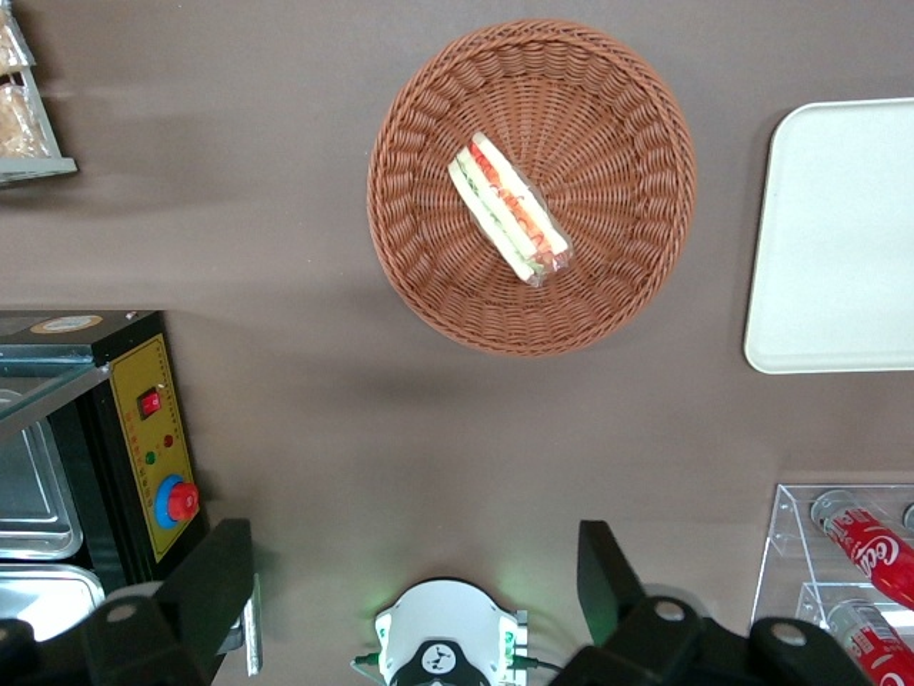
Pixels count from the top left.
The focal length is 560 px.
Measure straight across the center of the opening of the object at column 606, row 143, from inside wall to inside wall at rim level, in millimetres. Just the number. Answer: 275
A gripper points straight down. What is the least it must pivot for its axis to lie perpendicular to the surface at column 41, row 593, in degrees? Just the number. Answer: 2
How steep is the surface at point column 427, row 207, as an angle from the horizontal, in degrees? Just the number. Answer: 3
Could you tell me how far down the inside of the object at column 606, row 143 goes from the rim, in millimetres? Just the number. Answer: 45
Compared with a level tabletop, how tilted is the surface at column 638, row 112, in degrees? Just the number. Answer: 65
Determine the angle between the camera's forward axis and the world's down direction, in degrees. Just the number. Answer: 20
